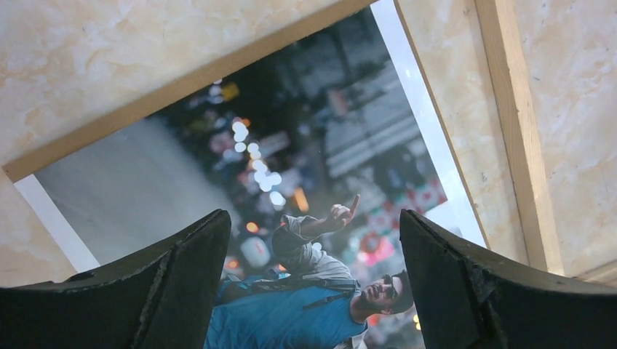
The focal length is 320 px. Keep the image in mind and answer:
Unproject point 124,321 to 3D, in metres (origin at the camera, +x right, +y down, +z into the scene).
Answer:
(-0.041, 0.031, 0.067)

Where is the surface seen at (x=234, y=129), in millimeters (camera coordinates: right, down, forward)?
(-58, -33, 230)

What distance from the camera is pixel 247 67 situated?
0.733 ft

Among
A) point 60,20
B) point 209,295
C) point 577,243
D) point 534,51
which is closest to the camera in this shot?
point 209,295

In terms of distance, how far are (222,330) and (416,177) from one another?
0.204 metres

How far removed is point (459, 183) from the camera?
10.32 inches

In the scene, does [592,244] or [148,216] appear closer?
[148,216]

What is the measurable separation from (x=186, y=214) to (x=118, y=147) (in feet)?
0.218

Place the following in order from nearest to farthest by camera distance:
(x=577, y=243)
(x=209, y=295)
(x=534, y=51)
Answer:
1. (x=209, y=295)
2. (x=534, y=51)
3. (x=577, y=243)

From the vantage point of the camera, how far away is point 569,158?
276 mm

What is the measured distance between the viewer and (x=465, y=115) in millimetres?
257

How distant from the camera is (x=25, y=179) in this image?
218mm

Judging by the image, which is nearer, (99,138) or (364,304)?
(99,138)

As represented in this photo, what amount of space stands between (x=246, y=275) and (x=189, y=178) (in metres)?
0.090

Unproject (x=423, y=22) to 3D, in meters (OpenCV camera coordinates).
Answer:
(0.084, -0.117, 0.239)

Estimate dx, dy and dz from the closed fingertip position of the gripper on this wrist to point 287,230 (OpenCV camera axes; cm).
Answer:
(-2.1, 2.5, 10.1)

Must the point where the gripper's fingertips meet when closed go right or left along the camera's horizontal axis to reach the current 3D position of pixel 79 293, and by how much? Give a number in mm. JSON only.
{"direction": "left", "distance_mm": 41}

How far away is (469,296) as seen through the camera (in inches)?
3.25

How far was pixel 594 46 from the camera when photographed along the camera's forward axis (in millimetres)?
260

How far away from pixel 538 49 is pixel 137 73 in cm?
31.2

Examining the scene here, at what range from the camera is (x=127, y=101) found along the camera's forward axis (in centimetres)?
22.1

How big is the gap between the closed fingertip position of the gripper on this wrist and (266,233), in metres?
0.109

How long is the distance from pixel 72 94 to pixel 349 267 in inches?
9.60

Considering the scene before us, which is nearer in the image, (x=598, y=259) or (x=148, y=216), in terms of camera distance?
(x=148, y=216)

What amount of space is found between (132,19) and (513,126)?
0.298 metres

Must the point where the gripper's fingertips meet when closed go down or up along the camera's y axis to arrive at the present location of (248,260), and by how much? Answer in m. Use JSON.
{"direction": "down", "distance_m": 0.049}

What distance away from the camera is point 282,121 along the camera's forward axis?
0.768 ft
